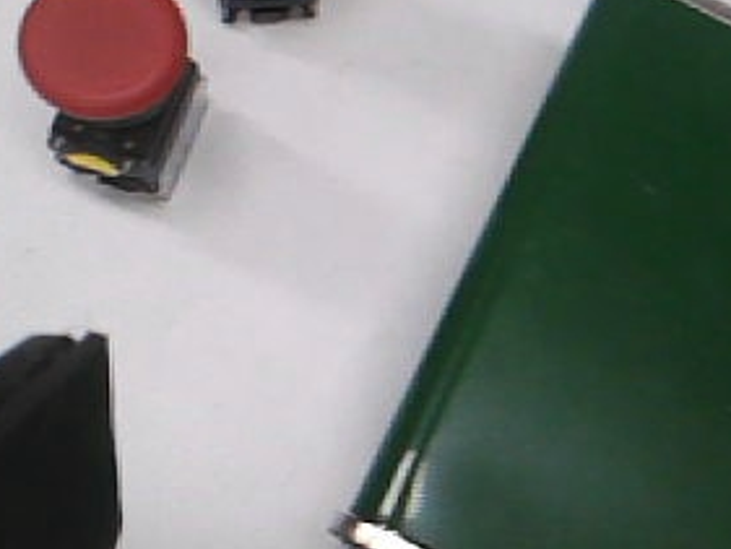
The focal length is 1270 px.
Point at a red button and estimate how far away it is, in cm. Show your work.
Location: (102, 32)
Opposite edges: (19, 44), (186, 44)
Size in the image = 186 - 19 = 167 px
Physical size: about 3.7 cm
Depth = focal length * physical size / size in the image = 1270 * 3.7 / 167 = 28.1 cm
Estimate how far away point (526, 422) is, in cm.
28.7
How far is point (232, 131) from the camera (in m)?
0.37
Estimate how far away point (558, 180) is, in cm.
30.9
